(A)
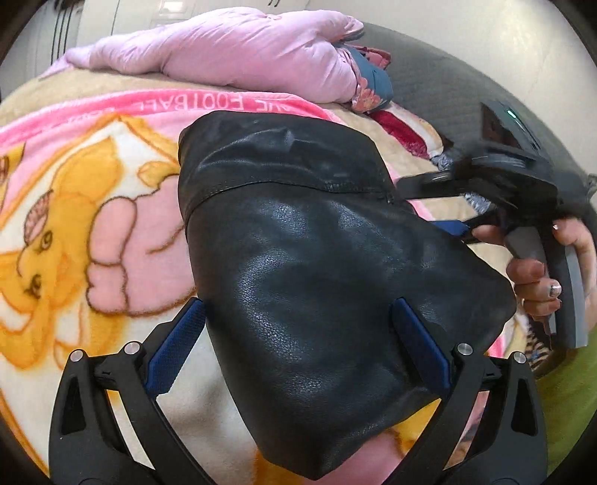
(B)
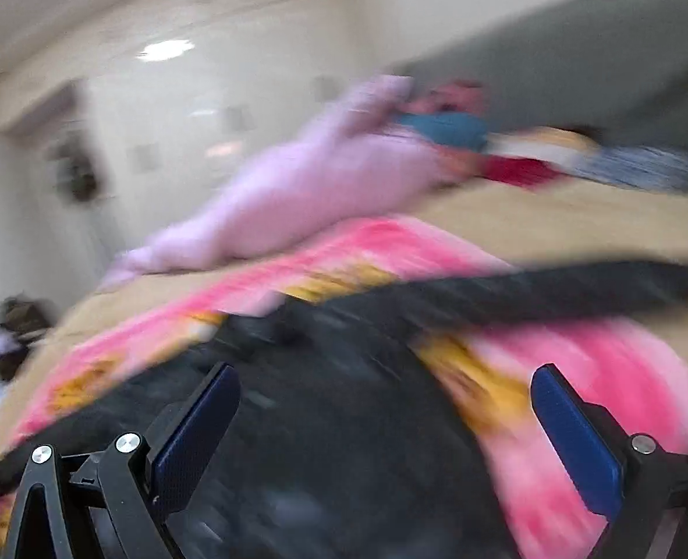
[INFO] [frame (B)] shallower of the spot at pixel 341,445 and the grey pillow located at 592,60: The spot at pixel 341,445.
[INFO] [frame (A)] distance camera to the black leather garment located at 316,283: 11.4 centimeters.
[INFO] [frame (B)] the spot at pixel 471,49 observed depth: 133.6 centimeters.
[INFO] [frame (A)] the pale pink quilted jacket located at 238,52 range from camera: 47.1 centimeters.
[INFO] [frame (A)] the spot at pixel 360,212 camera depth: 14.6 centimeters.
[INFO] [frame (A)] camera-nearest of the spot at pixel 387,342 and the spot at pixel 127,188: The spot at pixel 387,342.
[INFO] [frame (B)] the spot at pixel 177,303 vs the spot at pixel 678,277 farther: The spot at pixel 177,303.
